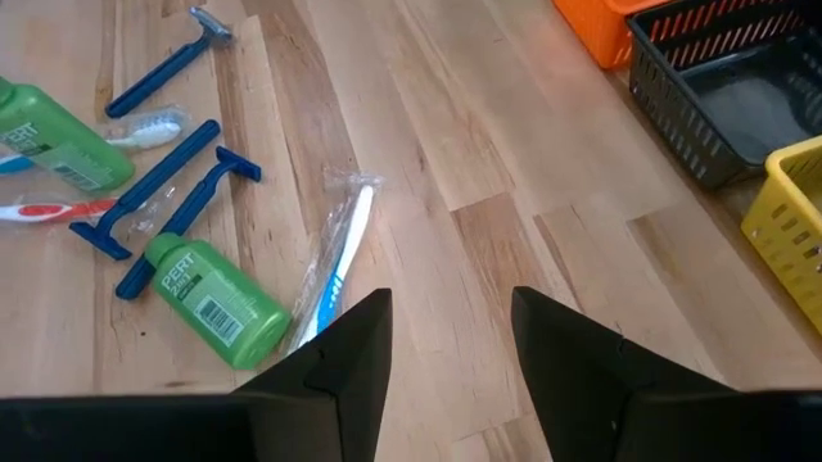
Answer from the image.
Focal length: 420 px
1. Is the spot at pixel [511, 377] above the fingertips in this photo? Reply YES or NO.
NO.
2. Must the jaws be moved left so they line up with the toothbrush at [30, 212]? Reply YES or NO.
YES
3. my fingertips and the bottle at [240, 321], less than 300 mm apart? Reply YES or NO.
YES
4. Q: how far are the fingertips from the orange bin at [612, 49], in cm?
Distance from the claw tips to the orange bin at [612, 49] is estimated at 24 cm.
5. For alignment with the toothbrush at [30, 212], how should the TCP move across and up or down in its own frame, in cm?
Aligning the claw with the toothbrush at [30, 212] in the tool frame takes 28 cm left and 3 cm down.
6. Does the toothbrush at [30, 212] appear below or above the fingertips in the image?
The toothbrush at [30, 212] appears above the fingertips in the image.
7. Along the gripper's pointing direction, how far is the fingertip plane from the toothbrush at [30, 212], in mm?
For the fingertips to be even with the toothbrush at [30, 212], the arm must advance 175 mm.
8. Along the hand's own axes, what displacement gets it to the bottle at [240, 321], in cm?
The TCP reaches the bottle at [240, 321] after a tool-frame translation of 10 cm left, 6 cm down and 9 cm forward.
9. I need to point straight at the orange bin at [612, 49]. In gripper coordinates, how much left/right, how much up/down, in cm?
In the gripper's own frame, pointing the fingers straight at the orange bin at [612, 49] calls for a shift of 11 cm right and 7 cm up.
